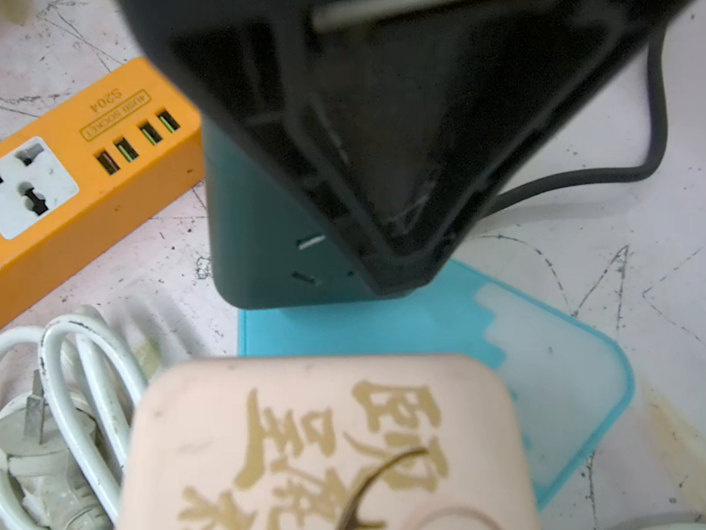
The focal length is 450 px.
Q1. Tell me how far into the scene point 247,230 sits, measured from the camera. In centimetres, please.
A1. Approx. 9.1 centimetres

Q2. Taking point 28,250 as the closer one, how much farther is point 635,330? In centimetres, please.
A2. Approx. 5.4 centimetres

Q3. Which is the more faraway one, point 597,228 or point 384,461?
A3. Point 597,228

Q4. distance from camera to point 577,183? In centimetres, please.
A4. Approx. 23.4 centimetres

